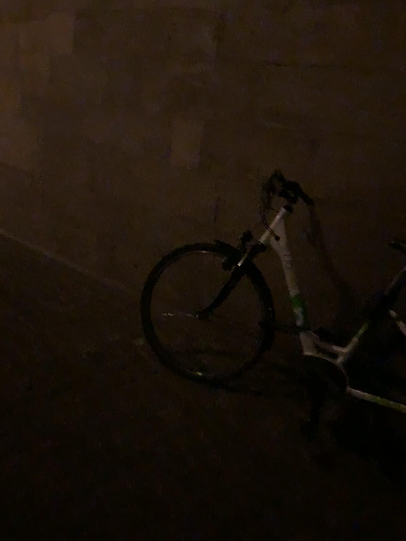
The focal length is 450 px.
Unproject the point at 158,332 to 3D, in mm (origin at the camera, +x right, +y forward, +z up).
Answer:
(-266, 2742, -410)

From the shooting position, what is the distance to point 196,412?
2.05 meters

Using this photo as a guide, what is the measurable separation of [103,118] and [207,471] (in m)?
2.33

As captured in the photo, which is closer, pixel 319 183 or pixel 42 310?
pixel 319 183

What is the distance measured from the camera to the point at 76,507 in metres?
1.52

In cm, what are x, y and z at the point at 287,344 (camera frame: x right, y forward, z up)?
(47, 249, -44)

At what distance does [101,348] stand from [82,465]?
0.83 m

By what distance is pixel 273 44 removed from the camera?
227 centimetres

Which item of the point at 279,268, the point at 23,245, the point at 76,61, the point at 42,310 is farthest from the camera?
the point at 23,245

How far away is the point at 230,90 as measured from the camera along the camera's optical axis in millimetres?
2449

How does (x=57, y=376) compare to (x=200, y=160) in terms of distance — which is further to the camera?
(x=200, y=160)

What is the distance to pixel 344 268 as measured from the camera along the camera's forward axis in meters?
2.22

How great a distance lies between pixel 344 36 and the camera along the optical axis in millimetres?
2059

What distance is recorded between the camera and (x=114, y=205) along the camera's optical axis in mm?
3119

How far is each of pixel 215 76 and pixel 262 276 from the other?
1140mm

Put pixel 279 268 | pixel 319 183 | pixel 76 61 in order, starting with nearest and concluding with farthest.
pixel 319 183
pixel 279 268
pixel 76 61

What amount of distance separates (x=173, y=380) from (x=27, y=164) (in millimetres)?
2343

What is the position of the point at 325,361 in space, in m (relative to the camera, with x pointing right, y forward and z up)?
(0.52, 1.89, -0.41)

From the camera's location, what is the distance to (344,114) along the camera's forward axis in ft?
6.92

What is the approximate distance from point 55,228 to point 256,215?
182 centimetres

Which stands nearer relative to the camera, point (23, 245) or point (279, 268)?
point (279, 268)

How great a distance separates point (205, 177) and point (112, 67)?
1025 mm

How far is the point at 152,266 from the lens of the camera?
118 inches
